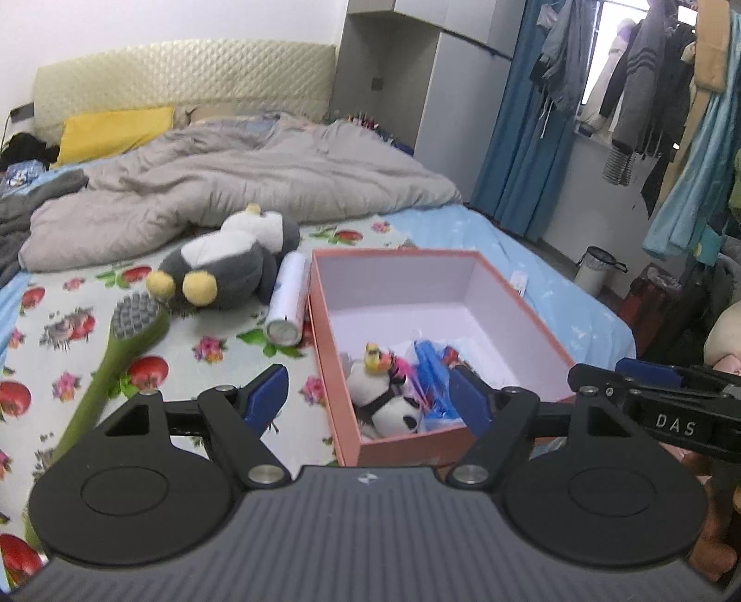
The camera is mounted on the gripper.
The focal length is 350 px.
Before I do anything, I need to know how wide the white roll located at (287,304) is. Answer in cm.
Roughly 5.5 cm
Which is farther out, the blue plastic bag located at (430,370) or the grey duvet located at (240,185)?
The grey duvet
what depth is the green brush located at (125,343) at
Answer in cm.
Roughly 41.3 cm
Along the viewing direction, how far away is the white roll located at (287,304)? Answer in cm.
Roughly 51.9 cm
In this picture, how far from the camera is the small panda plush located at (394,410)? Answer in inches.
Roughly 15.0 in
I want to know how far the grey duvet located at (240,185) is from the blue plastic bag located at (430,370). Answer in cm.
Roughly 61.1 cm
